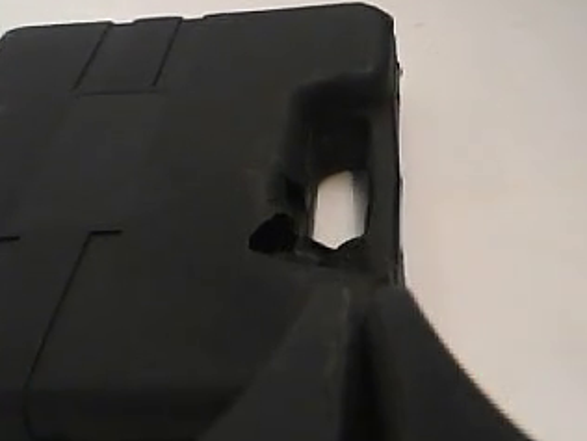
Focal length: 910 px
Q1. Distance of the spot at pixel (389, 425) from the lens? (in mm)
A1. around 85 mm

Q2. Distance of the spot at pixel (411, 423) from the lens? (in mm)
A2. around 83 mm

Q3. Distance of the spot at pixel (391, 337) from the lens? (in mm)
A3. around 101 mm

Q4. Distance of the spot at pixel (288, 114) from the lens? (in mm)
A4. around 402 mm

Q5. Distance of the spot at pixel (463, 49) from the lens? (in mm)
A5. around 544 mm

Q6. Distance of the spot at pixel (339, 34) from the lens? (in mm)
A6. around 457 mm

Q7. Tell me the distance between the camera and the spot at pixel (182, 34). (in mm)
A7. around 479 mm

